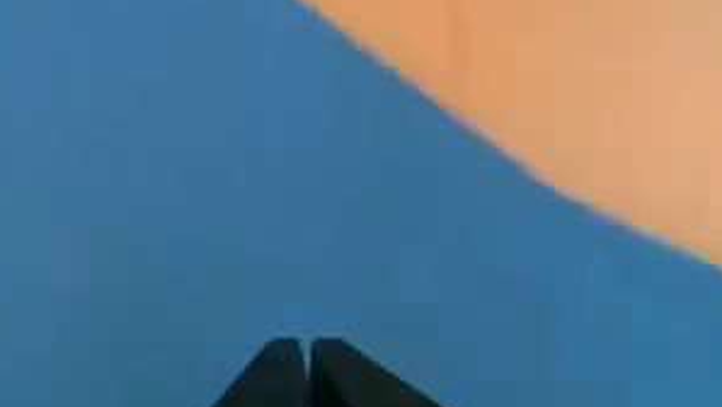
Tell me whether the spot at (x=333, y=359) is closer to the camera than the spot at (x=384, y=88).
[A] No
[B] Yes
[B] Yes
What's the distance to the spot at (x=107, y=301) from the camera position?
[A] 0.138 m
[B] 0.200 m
[A] 0.138 m
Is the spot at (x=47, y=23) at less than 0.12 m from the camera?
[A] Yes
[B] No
[B] No
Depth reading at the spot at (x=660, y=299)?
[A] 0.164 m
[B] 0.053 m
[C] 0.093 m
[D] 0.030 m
[A] 0.164 m
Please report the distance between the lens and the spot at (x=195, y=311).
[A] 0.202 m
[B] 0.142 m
[B] 0.142 m
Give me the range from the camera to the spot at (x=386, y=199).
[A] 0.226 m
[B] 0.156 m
[B] 0.156 m
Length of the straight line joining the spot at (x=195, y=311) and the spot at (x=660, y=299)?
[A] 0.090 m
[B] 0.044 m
[A] 0.090 m
